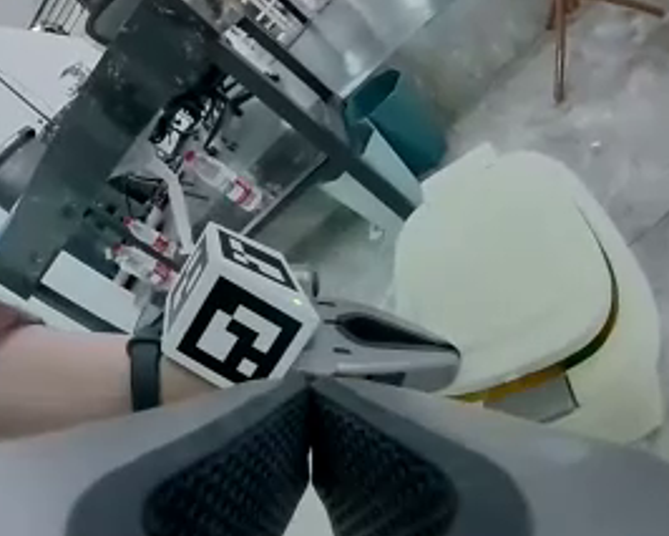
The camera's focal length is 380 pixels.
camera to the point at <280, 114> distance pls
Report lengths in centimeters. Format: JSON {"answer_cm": 70.5}
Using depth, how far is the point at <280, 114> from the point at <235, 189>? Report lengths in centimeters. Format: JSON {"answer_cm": 31.9}
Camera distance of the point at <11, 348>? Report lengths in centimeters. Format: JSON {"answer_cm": 21.1}
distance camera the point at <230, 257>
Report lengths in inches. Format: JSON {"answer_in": 7.7}
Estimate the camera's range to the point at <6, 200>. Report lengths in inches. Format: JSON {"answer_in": 60.2}
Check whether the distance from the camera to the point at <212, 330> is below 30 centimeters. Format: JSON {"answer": true}
